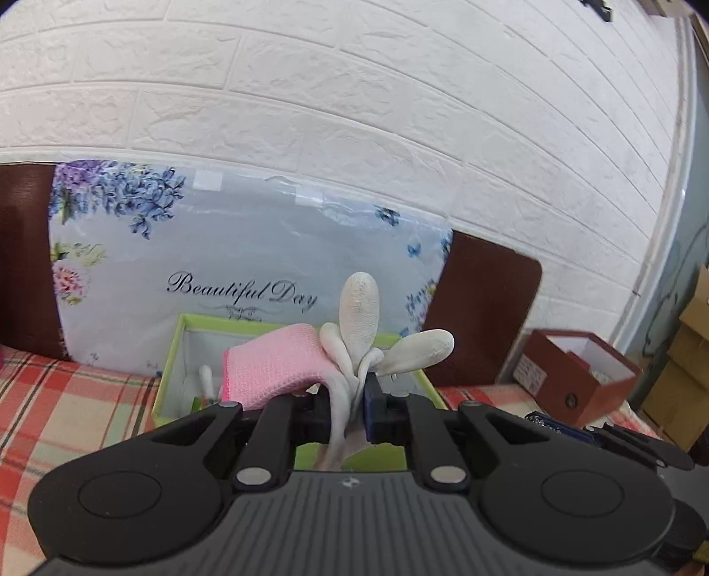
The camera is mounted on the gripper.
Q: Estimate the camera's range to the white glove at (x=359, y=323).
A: About 5.3 inches
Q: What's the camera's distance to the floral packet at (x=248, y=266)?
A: About 13.2 inches
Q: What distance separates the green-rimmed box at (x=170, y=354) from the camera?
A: About 10.8 inches
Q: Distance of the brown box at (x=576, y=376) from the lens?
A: About 17.0 inches
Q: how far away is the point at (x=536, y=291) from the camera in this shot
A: About 18.9 inches
